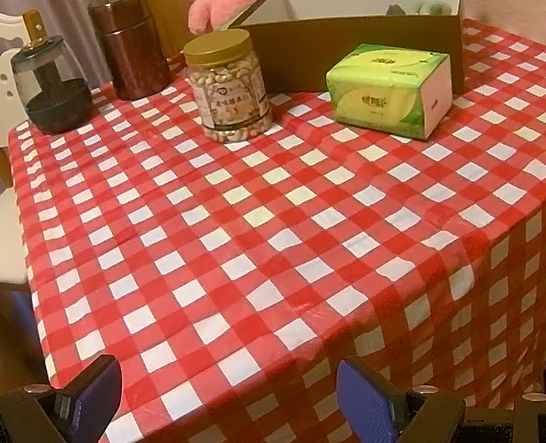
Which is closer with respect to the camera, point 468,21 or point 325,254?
point 325,254

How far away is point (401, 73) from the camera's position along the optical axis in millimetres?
564

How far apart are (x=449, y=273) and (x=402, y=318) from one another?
0.062 meters

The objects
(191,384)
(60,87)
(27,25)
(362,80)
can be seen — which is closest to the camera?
(191,384)

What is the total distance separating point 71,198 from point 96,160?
3.73 inches

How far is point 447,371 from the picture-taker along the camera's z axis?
52.4 cm

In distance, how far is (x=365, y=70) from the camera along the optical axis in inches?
23.27

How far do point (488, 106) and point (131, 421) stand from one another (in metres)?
0.572

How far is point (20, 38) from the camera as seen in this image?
1139 mm

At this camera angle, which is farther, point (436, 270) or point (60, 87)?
point (60, 87)

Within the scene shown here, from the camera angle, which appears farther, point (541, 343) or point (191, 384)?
point (541, 343)

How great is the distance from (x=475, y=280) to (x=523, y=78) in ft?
1.240

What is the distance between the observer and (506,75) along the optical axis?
26.76 inches

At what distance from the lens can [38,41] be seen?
0.781 meters

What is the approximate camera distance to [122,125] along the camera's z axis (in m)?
0.818

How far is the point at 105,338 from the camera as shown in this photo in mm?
455

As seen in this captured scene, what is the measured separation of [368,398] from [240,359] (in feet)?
1.031

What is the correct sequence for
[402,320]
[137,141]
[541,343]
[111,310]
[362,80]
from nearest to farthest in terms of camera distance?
[402,320]
[111,310]
[362,80]
[541,343]
[137,141]

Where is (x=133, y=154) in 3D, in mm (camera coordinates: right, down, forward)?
(-206, -101, 729)

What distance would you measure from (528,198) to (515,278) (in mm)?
88

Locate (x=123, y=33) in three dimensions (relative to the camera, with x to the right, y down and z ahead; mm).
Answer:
(-256, -333, 817)

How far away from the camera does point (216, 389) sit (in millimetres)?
389

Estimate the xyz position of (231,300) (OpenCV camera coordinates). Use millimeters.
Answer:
(-38, 73, 464)
